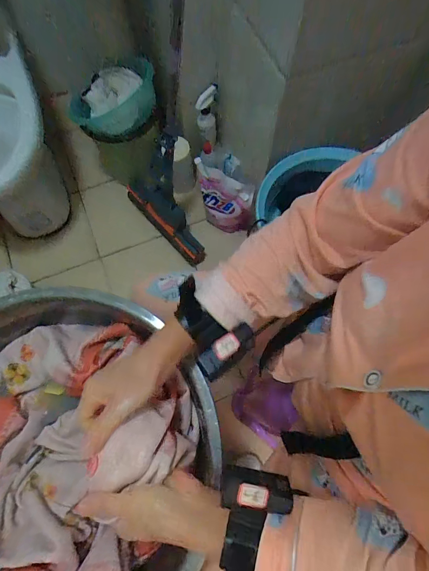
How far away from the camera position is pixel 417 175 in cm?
22.9

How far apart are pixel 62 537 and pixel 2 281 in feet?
2.572

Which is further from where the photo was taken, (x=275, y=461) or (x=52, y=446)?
(x=275, y=461)

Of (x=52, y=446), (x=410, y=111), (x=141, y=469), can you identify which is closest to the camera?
(x=141, y=469)

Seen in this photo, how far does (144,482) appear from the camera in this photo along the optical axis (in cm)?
33.2

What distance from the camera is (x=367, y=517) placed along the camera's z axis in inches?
11.91

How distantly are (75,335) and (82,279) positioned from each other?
0.753 m

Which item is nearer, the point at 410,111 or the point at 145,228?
the point at 410,111

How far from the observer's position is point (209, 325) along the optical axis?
349mm

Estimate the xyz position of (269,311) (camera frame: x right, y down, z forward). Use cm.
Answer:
(6.4, 2.9, 35.9)

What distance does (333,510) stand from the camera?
1.013 feet

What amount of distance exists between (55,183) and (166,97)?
19.81 inches

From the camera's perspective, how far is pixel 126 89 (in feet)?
3.218

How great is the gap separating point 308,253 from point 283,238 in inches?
1.20

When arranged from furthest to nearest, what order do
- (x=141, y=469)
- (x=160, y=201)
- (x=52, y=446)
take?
(x=160, y=201)
(x=52, y=446)
(x=141, y=469)

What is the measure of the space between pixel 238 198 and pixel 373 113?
0.428m

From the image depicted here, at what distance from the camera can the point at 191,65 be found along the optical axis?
32.79 inches

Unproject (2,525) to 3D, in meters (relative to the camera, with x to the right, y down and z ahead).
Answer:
(-0.291, 0.330, 0.428)

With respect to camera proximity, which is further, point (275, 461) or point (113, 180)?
point (113, 180)

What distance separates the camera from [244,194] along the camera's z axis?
3.189 feet

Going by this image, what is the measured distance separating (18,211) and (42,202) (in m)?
0.097

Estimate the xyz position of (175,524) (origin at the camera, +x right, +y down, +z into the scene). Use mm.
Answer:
(-38, 231, 302)

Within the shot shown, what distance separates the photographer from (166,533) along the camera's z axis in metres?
0.299
